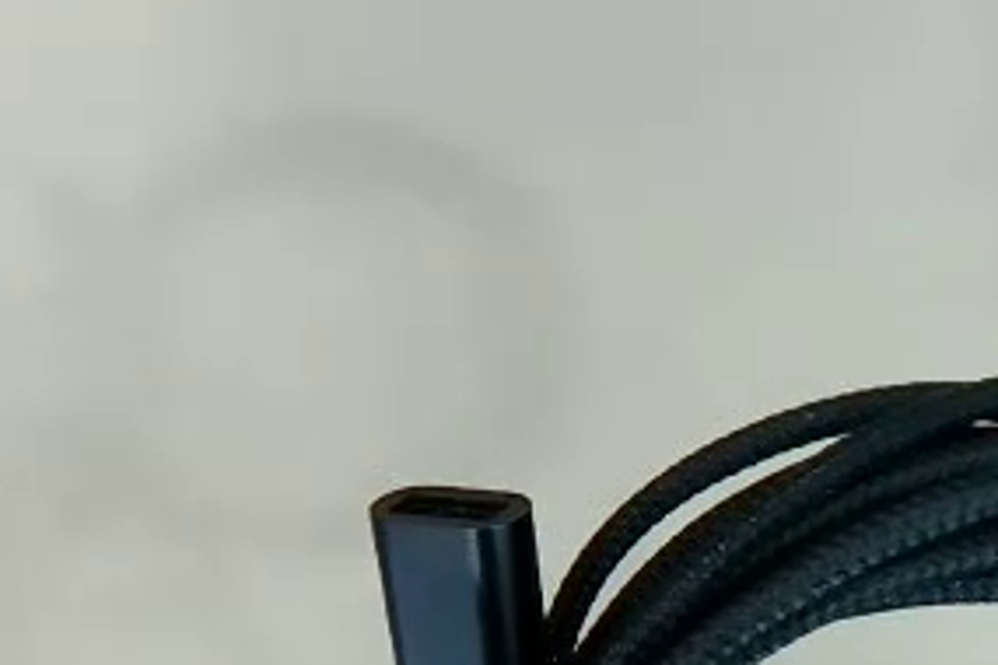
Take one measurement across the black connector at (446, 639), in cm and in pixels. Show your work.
Actual size ≈ 1.6 cm
Edges: (392, 649), (541, 624)
Size in the image = √((541 − 392)² + (649 − 624)²) = 151 px
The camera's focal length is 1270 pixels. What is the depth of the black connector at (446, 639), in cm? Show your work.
Depth = focal length × actual size ÷ size in the image = 1270 × 1.6 ÷ 151 = 13.5 cm
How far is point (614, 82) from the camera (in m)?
0.304
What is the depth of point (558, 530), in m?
0.356
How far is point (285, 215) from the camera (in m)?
0.314
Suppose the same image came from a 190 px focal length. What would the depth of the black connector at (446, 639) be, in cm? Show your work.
Depth = focal length × actual size ÷ size in the image = 190 × 1.6 ÷ 151 = 2.0 cm
